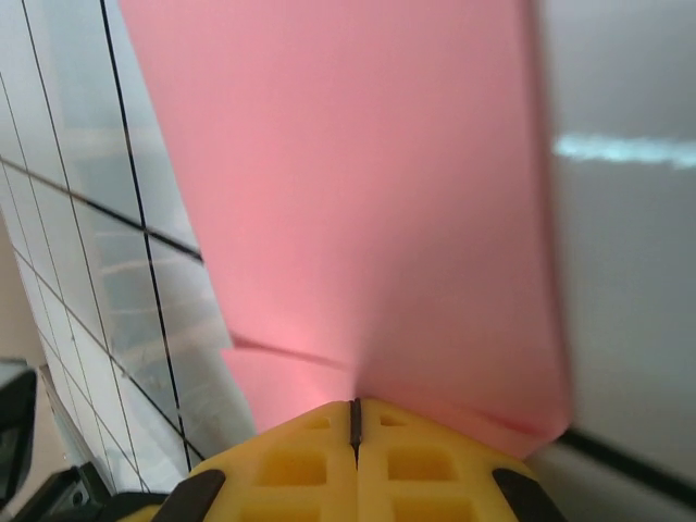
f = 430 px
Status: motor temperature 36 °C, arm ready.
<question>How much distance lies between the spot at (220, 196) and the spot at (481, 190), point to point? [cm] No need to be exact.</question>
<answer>8</answer>
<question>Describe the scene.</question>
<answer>A yellow gripper with two closely spaced fingers points at a pink, paper-like sheet with a fold near the bottom. Around it is a glossy pale surface crossed by dark lines like tile joints. Some dark equipment is partly visible in the lower left corner.</answer>
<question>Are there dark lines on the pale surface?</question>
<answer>Yes, dark lines cross the pale surface.</answer>
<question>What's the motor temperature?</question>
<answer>36 °C</answer>
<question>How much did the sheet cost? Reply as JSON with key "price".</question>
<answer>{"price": "can't tell from the photo"}</answer>
